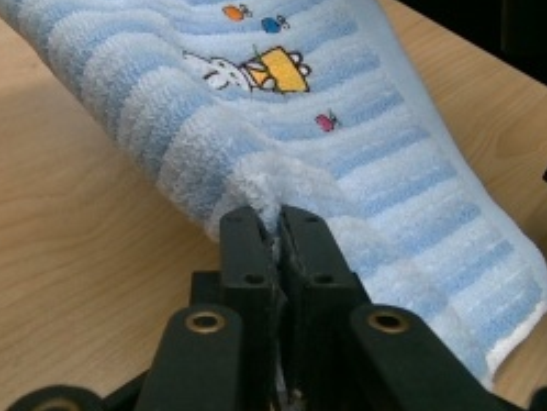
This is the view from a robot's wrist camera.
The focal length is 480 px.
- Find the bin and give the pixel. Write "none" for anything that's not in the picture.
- none
- Find the small embroidered rabbit motif and give the pixel. Write "none" for anything that's not in the picture.
- x=249, y=69
- How far away from the viewer does point x=12, y=381 sit in inches? Round it.
- Looks like 6 in.
